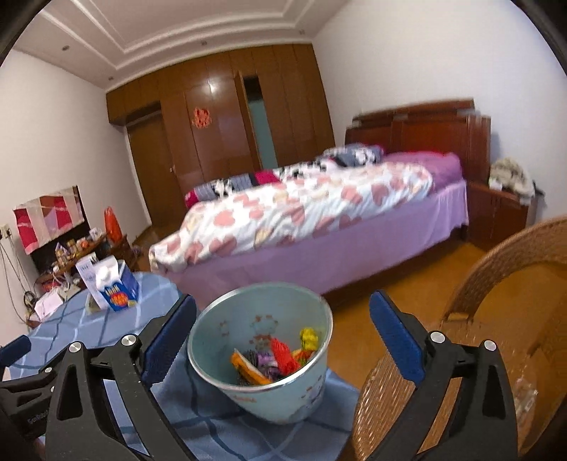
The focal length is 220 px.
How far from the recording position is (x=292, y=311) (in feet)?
1.29

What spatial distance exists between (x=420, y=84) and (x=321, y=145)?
220.0 cm

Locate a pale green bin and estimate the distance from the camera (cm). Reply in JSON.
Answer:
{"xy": [284, 401], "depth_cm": 23.3}

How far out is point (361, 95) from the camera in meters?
2.38

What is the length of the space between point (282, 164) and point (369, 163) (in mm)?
1941

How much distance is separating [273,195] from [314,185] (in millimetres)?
288

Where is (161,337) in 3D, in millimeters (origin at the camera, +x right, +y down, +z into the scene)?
(-54, 47, 80)

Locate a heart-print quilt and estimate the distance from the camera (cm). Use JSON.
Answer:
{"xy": [301, 212], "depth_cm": 89.2}

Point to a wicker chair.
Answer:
(496, 319)

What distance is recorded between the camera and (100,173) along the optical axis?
2205mm

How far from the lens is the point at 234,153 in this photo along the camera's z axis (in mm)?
3200

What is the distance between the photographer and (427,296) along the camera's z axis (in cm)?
94.5

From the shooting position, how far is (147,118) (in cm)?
307.6

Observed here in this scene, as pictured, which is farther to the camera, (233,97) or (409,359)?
(233,97)

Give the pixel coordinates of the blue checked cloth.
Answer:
(89, 326)

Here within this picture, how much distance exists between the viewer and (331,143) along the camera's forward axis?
3.56m

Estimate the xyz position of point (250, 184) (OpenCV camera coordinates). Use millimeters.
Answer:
(-243, -390, 1731)

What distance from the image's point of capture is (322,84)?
3142 mm

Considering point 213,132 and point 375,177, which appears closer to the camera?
point 375,177

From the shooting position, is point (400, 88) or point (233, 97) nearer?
point (400, 88)

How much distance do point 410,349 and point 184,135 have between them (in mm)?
3584
